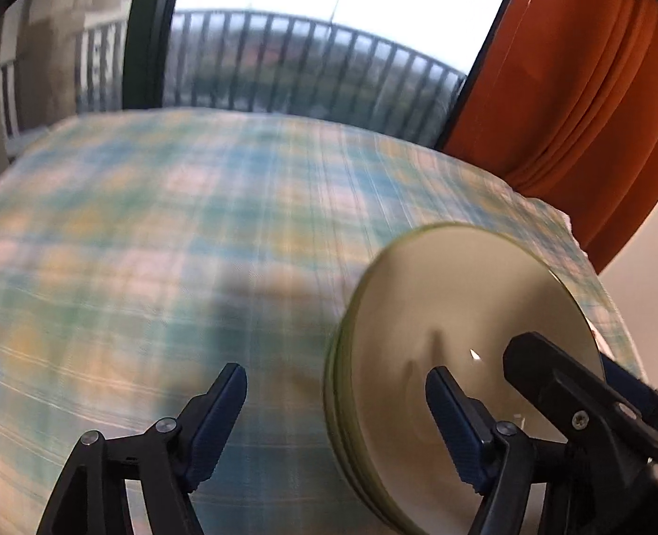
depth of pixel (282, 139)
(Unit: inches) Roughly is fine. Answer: 15 inches
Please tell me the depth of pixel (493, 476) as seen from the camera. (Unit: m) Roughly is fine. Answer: 0.05 metres
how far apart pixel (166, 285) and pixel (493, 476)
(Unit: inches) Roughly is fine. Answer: 8 inches
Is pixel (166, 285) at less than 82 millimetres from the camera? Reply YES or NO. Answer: NO
